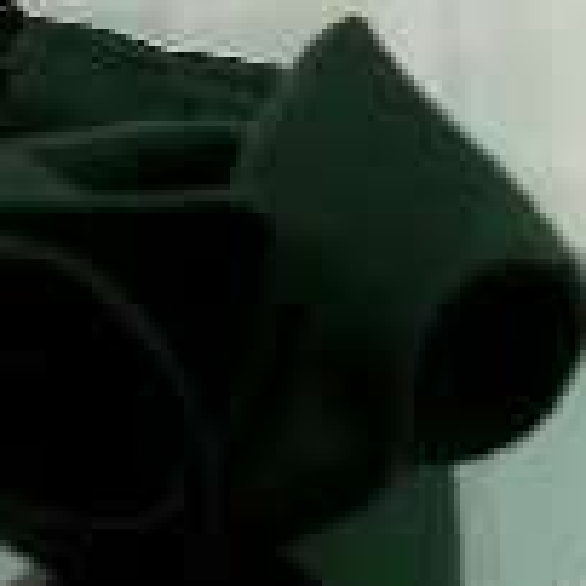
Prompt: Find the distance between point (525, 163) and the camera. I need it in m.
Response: 0.48 m

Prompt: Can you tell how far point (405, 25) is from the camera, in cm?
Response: 50 cm

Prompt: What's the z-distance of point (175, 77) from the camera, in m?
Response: 0.54 m

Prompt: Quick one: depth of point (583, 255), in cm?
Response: 47 cm

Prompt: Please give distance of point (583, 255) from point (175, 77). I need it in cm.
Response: 18 cm

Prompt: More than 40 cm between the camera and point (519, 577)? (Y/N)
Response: Y

